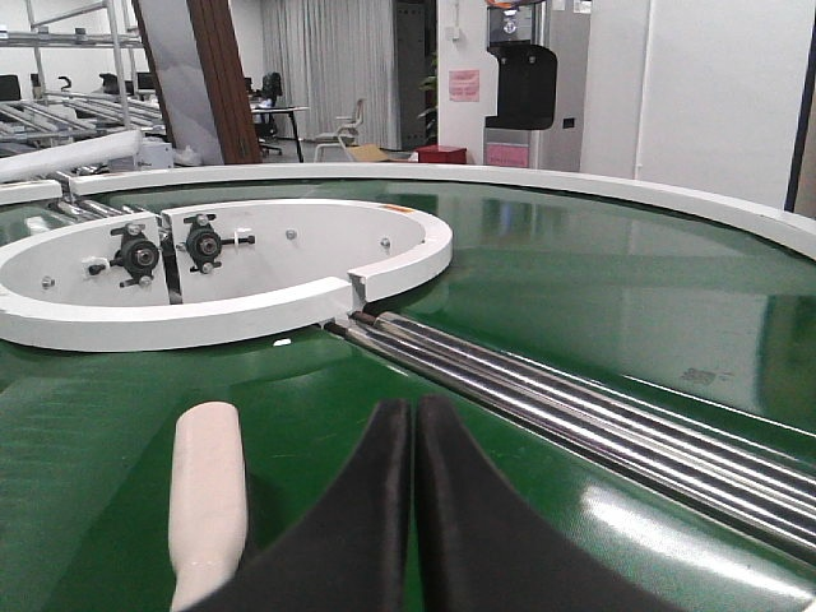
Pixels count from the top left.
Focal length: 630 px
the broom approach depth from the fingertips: 16.1 centimeters
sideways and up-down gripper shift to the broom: left by 10.1 centimeters / down by 14.7 centimeters
